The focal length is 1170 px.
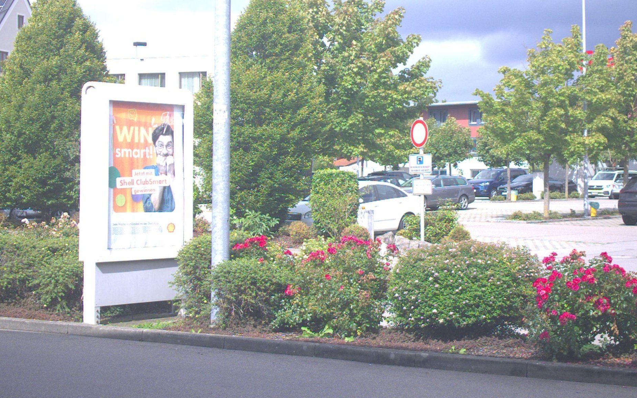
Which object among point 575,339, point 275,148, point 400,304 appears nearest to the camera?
point 575,339

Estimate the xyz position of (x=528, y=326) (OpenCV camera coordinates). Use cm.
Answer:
(187, 113, 1047)

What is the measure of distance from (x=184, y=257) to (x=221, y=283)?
223 cm

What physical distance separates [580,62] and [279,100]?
52.7ft

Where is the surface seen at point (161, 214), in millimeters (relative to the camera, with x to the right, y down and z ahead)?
(-1815, 174, 13546)

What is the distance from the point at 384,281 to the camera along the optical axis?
10.7 m

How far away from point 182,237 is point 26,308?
198cm

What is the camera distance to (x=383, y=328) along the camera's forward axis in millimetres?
10792

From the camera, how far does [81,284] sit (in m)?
13.6

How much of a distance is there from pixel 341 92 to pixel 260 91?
412 centimetres

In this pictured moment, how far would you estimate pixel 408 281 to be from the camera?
35.0ft

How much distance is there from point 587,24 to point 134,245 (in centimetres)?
3019

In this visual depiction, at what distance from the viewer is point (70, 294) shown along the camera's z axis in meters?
13.6

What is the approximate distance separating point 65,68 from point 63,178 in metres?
3.02

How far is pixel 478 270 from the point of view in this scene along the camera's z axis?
33.7ft

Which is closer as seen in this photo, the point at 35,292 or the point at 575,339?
the point at 575,339

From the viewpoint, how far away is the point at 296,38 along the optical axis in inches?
1051

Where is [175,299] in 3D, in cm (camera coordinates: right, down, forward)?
(-167, 118, 1379)

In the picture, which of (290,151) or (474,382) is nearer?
(474,382)

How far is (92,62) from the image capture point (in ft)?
108

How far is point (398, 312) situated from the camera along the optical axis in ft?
35.1

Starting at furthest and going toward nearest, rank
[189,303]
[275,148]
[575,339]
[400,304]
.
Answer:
[275,148]
[189,303]
[400,304]
[575,339]

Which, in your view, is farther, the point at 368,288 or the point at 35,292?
the point at 35,292
